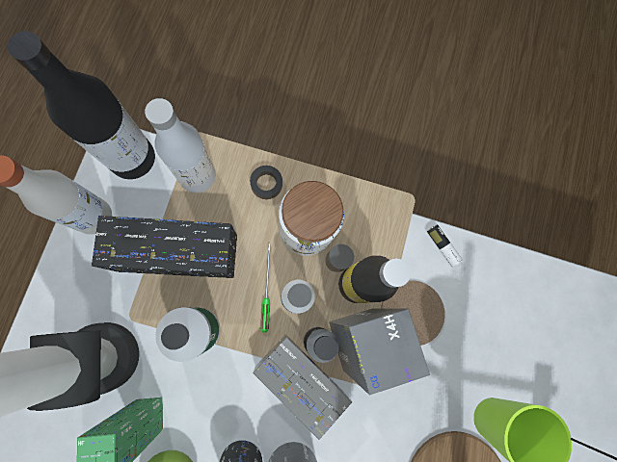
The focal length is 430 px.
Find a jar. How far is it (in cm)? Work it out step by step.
Position in the image: (309, 218)
Edge pixels: (279, 218), (343, 218)
Apparent size = 343 − 279 = 64 px
Real size ≈ 8.5 cm
Distance = focal length × real size ÷ apparent size = 430 × 8.5 ÷ 64 = 57.1 cm
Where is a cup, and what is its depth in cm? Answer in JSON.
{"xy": [525, 432], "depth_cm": 49.2}
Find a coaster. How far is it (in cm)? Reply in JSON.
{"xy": [420, 308], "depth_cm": 68.3}
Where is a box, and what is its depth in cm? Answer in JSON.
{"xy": [380, 348], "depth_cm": 48.1}
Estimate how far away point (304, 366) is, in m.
0.590
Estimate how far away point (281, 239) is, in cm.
68.3
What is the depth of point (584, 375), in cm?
68.8
